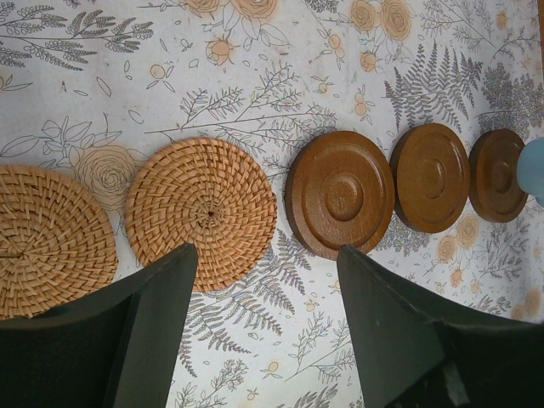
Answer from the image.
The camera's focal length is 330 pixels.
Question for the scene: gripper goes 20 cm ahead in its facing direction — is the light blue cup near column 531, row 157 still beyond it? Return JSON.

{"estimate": false}

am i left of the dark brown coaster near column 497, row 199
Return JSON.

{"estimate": true}

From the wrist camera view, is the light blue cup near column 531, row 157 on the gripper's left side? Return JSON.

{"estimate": false}

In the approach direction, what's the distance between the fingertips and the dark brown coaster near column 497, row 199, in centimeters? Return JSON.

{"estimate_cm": 16.7}

